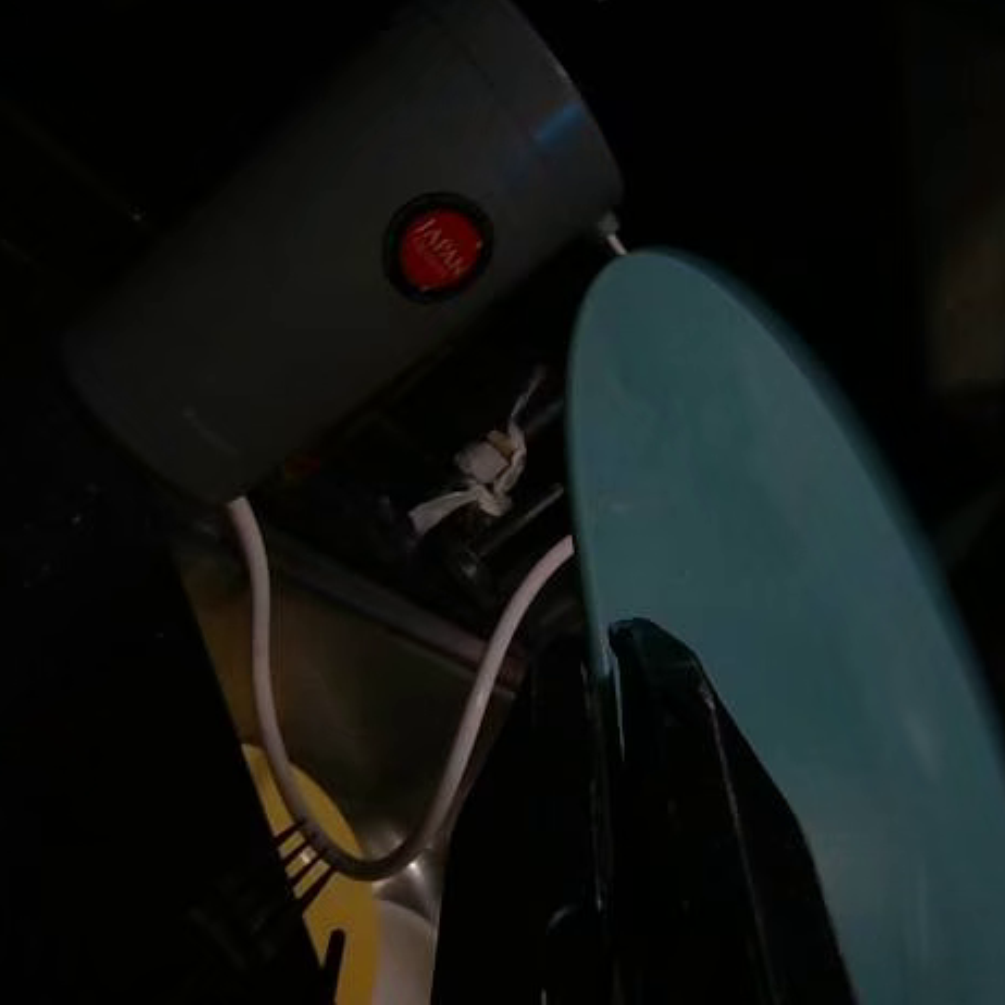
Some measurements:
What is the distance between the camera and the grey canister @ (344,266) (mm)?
Roughly 355 millimeters.
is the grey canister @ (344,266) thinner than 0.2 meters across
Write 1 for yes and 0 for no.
1
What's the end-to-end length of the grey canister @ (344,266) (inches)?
Roughly 9.2 inches.
